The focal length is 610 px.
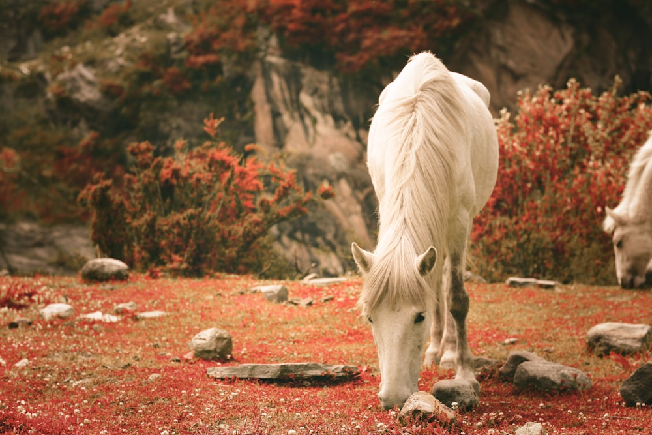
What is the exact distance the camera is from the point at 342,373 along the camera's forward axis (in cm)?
557

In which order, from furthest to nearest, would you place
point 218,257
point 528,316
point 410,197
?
point 218,257 > point 528,316 > point 410,197

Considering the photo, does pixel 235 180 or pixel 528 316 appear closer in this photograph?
pixel 528 316

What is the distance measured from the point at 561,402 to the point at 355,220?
11920mm

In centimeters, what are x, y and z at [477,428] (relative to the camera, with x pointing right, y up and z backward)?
(106, -148, -425)

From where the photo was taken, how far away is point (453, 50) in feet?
57.8

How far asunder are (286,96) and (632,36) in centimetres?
1005

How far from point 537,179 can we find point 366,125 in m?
6.40

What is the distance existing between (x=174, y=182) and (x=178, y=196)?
34 centimetres

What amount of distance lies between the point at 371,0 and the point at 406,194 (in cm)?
1416

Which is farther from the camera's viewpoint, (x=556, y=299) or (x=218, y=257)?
(x=218, y=257)

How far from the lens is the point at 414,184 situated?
4668mm

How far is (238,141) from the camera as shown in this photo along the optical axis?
18.0 m

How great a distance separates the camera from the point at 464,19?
17.2 m

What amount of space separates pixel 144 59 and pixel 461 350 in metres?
15.8

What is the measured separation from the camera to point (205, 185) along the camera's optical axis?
13.2 meters

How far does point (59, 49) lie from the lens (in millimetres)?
19953

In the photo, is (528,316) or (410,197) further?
(528,316)

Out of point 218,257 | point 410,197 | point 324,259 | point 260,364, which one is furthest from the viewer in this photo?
point 324,259

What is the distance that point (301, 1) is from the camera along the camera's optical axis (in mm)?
17688

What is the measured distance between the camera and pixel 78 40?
20281 millimetres

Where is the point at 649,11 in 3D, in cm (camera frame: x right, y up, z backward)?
(887, 566, -1664)

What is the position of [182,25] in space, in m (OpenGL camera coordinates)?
(-4.66, 6.21, -19.62)
